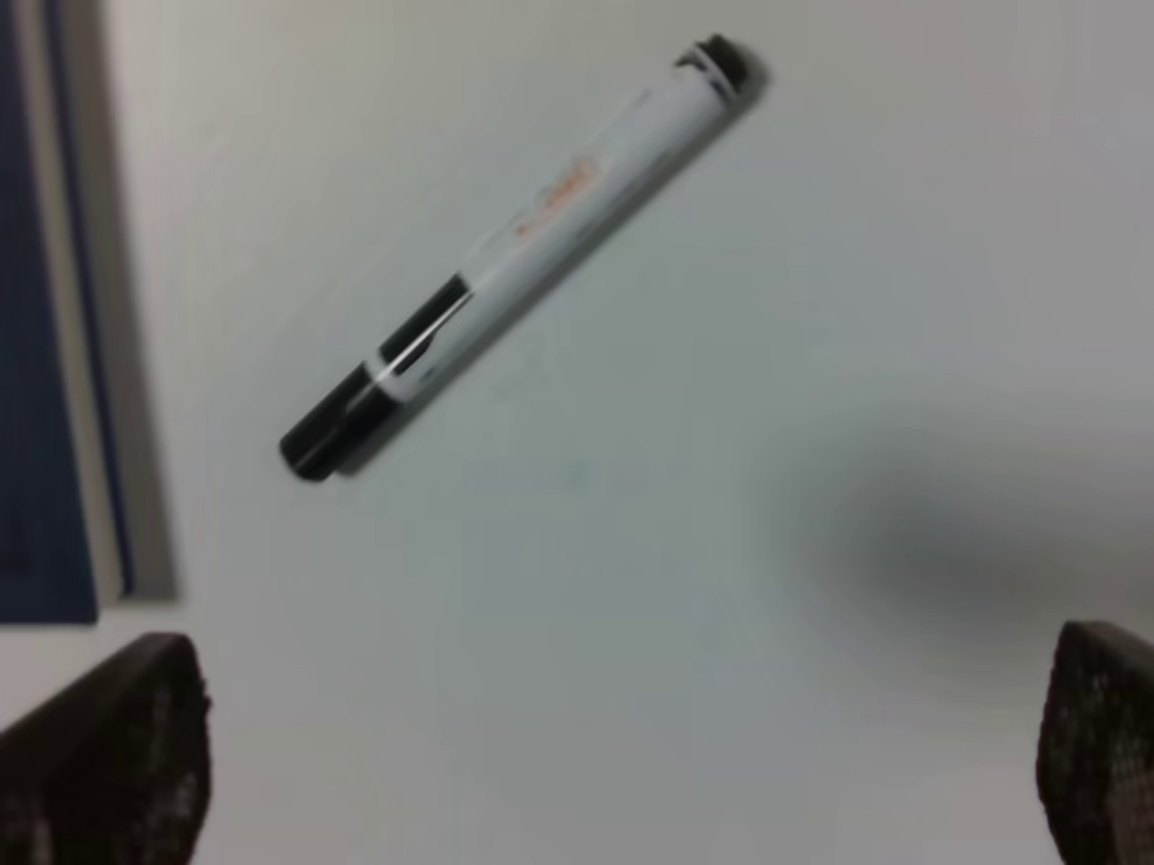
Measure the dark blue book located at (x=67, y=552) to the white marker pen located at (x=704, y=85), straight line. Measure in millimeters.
Approximately 188 millimetres.
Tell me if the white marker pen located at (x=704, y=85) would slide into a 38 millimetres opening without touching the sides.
Yes.
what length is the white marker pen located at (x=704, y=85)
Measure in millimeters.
Approximately 143 millimetres.
